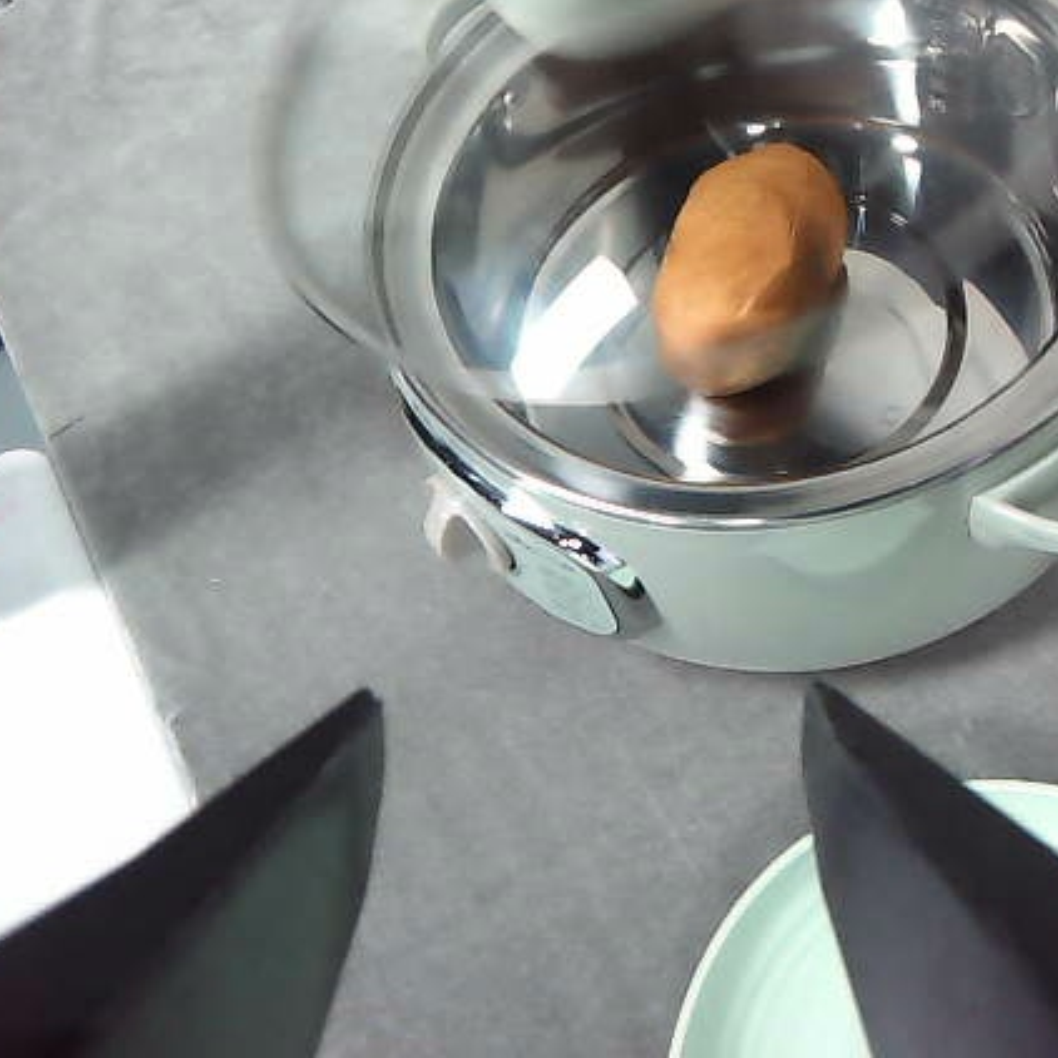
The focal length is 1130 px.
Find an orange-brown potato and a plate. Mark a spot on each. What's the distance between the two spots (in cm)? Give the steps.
Orange-brown potato: pixel (748, 279), depth ≈ 35.9 cm
Plate: pixel (770, 994), depth ≈ 34.7 cm
Difference across the image ≈ 22.0 cm
Depth difference = 35.9 − 34.7 = 1.2 cm
Distance = √(difference across the image² + depth difference²) = √(22.0² + 1.2²) = 22.0 cm
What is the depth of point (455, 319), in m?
0.37
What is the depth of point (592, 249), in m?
0.45
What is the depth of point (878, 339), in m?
0.42
